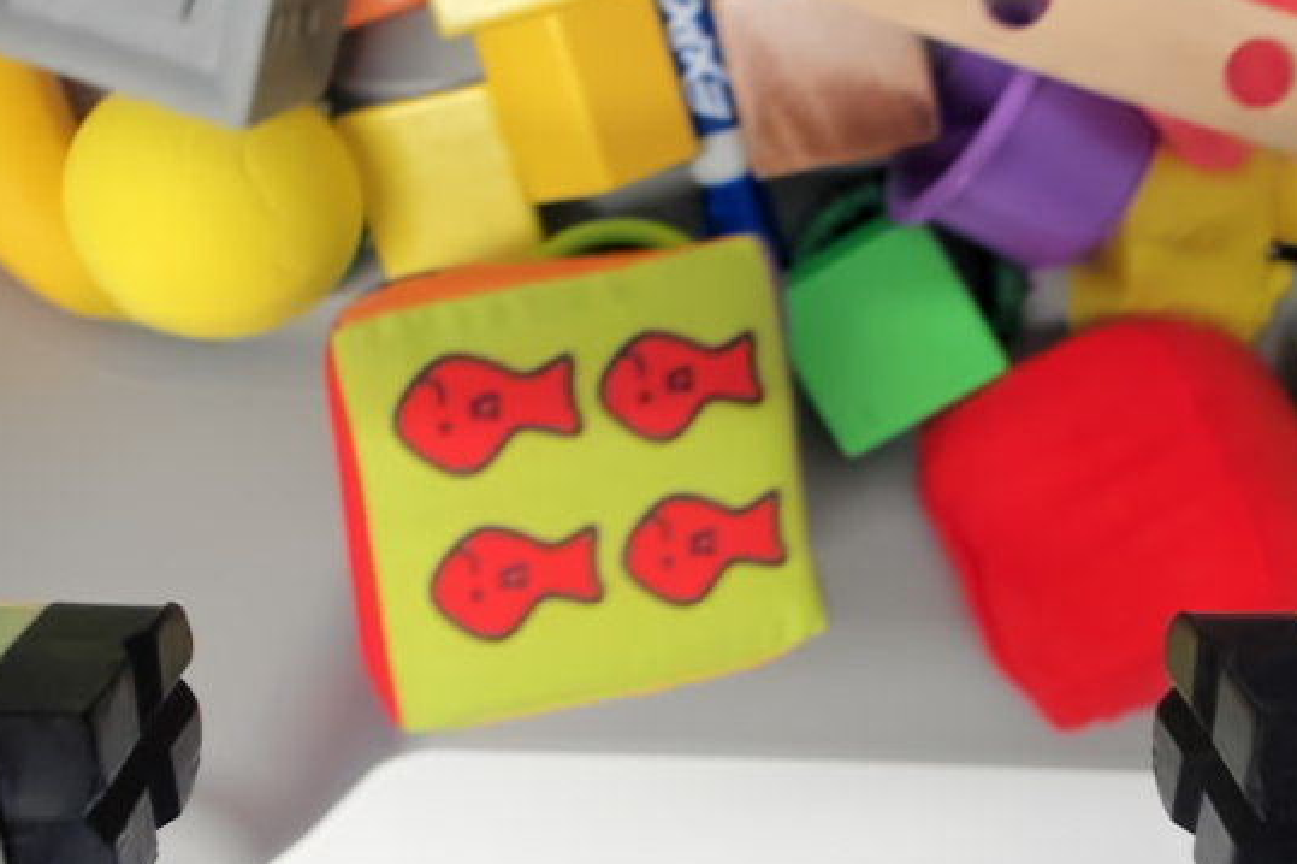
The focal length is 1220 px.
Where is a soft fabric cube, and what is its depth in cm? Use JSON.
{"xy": [566, 432], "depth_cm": 20.9}
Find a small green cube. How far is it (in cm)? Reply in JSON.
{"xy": [893, 342], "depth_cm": 28.9}
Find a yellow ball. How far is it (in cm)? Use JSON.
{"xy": [215, 232], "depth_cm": 25.3}
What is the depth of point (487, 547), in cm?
20.8
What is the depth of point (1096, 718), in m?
0.267
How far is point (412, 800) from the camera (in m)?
0.374
